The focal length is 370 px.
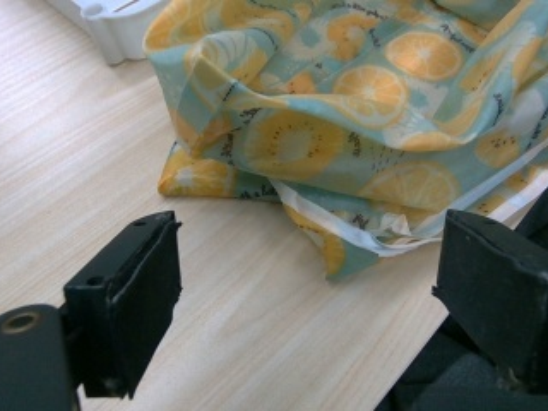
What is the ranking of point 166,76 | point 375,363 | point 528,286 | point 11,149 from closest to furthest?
1. point 528,286
2. point 166,76
3. point 375,363
4. point 11,149

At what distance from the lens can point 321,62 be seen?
0.256 metres

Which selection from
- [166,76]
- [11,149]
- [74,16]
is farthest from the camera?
[74,16]

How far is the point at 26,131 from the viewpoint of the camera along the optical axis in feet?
0.772

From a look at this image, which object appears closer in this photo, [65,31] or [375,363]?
[375,363]

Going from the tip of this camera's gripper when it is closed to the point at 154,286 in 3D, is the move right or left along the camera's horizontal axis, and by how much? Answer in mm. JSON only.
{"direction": "left", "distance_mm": 39}

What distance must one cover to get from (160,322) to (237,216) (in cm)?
11.2

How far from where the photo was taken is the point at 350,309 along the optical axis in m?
0.170

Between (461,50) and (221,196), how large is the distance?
194 millimetres

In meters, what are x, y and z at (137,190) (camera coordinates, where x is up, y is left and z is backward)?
(0.008, 0.076, -0.209)

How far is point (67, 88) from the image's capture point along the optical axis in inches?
10.04

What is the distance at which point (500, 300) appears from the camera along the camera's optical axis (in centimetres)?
7.4

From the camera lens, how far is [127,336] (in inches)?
2.84

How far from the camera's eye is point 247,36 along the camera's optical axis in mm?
147

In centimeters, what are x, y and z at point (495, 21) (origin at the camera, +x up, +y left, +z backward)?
(12.6, -15.2, -25.0)

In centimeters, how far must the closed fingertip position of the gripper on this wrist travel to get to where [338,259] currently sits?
5.5

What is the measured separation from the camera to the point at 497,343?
0.075 meters

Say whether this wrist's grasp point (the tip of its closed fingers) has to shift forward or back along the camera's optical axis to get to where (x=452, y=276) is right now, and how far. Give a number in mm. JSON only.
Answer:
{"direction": "back", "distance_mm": 23}

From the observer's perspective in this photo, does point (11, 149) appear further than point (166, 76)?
Yes

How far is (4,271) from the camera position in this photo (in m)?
0.186

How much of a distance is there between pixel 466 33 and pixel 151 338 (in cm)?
28.3

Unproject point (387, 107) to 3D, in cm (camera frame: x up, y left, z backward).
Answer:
(3.7, -4.3, -13.8)

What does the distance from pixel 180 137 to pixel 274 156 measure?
0.040 meters

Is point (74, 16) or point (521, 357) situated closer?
point (521, 357)

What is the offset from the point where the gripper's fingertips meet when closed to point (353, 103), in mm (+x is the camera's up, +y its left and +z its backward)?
(44, -16, -18)
